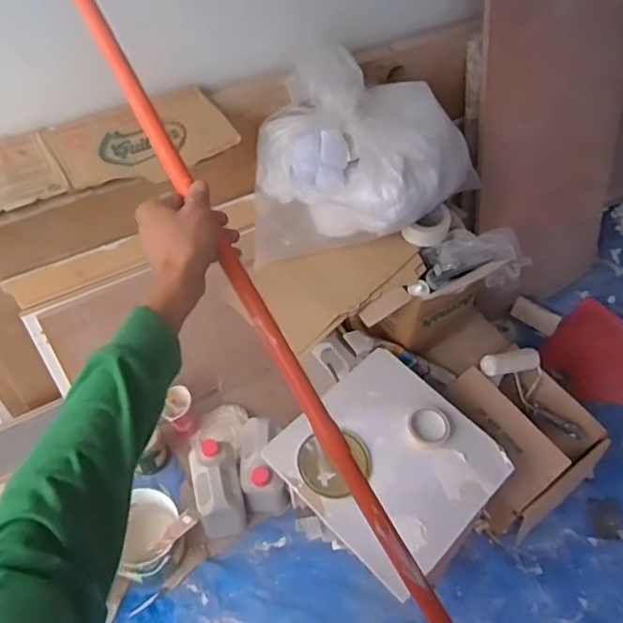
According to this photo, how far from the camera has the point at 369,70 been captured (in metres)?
1.517

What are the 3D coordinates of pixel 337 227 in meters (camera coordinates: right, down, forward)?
(0.061, -0.200, 1.417)

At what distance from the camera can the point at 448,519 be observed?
128.5 cm

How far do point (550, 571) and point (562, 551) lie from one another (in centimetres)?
7.3

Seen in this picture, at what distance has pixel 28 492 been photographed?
15.31 inches

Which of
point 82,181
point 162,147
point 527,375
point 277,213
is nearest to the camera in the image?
point 162,147

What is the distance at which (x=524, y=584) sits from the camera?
1.521m

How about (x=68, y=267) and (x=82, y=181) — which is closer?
(x=82, y=181)

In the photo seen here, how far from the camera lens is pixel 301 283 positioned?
1.440 m

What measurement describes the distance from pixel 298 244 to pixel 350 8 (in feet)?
1.776

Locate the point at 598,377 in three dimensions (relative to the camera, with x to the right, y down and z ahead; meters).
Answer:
(0.947, 0.219, 1.965)

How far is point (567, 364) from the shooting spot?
1.991 meters

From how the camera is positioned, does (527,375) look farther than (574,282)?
No

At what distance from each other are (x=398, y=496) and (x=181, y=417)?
2.200ft

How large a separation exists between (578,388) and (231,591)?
1.276m

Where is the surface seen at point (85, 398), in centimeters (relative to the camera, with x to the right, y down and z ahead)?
(-16.7, 6.4, 44.0)

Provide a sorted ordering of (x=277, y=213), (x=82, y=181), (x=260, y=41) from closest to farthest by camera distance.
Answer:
(x=82, y=181), (x=260, y=41), (x=277, y=213)

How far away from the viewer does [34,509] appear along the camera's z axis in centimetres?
37.8

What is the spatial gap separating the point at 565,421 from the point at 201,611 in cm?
105.4

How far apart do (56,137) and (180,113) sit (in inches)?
9.64

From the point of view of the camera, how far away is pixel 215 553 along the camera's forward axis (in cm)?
152.7

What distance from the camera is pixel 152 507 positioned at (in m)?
1.412

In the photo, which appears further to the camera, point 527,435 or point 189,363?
point 189,363
